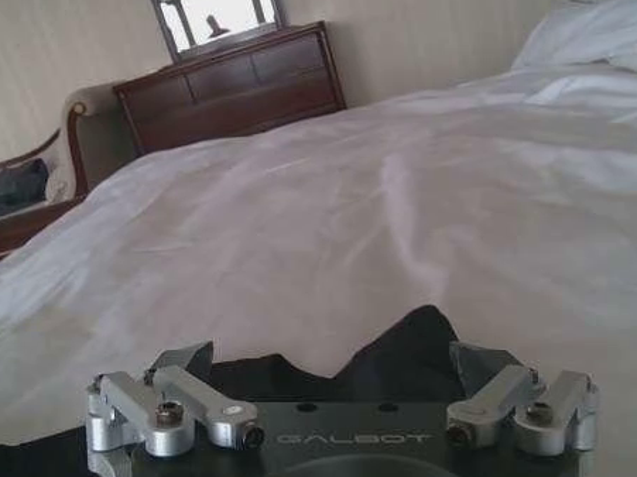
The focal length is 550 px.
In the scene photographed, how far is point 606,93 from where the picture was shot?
790 mm

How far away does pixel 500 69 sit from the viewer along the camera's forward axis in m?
3.182

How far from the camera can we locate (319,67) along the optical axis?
278.5 centimetres

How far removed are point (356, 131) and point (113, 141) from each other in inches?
92.14

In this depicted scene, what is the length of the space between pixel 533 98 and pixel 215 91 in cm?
217.7

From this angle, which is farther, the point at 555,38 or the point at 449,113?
the point at 555,38

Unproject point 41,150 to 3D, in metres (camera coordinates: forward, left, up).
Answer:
(3.410, 1.735, 0.554)

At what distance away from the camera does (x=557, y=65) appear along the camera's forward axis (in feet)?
3.880

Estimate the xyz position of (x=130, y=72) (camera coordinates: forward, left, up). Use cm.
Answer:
(329.9, 113.6, 100.5)

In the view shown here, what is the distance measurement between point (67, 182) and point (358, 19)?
1.832 m

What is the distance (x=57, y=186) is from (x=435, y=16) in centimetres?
230.9

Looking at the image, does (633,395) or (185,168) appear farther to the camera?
(185,168)

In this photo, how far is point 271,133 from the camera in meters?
1.312

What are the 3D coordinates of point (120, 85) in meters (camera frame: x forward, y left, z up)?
(2.856, 1.035, 0.803)

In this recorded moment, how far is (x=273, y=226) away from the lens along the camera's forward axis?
641 millimetres

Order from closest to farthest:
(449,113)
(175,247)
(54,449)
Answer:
(54,449), (175,247), (449,113)

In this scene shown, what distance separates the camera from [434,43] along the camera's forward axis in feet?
10.378

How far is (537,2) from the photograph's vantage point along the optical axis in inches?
120.42

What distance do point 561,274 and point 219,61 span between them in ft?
8.744

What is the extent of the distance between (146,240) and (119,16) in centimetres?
295.1

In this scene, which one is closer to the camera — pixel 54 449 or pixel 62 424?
pixel 54 449

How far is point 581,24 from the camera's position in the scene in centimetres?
110.0

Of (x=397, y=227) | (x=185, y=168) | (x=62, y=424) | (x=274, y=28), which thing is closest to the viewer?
(x=62, y=424)
